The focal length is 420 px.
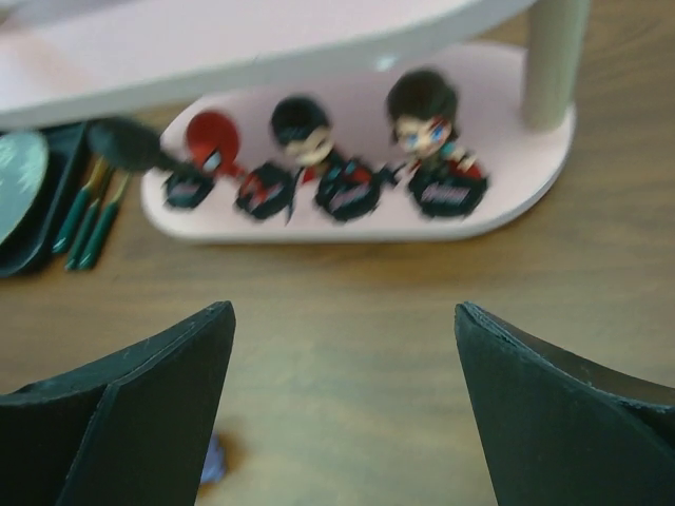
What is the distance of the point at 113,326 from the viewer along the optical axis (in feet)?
1.31

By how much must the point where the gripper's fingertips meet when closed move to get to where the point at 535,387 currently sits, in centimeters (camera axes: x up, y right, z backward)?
(-0.8, 4.0, 6.5)

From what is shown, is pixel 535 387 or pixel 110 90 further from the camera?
pixel 110 90

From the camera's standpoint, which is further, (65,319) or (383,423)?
(65,319)

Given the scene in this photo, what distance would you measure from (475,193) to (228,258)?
22.6 centimetres

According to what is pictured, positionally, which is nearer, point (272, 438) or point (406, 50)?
point (406, 50)

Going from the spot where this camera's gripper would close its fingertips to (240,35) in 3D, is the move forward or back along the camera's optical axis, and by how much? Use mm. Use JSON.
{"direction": "forward", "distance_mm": 31}

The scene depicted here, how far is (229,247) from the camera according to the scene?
390 mm

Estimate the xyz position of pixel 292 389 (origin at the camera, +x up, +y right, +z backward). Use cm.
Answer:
(-9.9, -4.0, -31.4)

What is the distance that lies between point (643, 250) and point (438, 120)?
16.6cm

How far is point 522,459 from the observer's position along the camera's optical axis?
0.300 ft

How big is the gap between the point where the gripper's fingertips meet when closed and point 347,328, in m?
0.17

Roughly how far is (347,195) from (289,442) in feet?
0.62

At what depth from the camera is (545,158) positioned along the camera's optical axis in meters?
0.29

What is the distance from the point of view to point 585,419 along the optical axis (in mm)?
67

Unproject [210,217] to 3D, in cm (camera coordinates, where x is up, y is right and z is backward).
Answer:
(3.8, -12.2, -37.3)

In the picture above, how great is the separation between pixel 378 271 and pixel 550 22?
0.637 ft

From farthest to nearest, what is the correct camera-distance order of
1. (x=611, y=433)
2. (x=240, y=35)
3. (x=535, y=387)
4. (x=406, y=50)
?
1. (x=240, y=35)
2. (x=406, y=50)
3. (x=535, y=387)
4. (x=611, y=433)

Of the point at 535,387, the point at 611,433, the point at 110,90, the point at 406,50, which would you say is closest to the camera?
the point at 611,433

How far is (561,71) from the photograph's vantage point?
0.809 feet

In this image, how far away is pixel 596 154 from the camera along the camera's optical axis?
1.008 ft

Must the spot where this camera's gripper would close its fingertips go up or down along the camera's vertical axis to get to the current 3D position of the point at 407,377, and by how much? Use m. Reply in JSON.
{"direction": "down", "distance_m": 0.065}

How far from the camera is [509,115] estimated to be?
1.019ft

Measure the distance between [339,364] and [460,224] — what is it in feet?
0.44

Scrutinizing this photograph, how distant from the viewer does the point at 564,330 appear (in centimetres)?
26.8

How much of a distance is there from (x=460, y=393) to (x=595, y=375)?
209mm

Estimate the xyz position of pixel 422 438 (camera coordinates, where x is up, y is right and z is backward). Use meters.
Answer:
(-0.118, 0.050, -0.272)
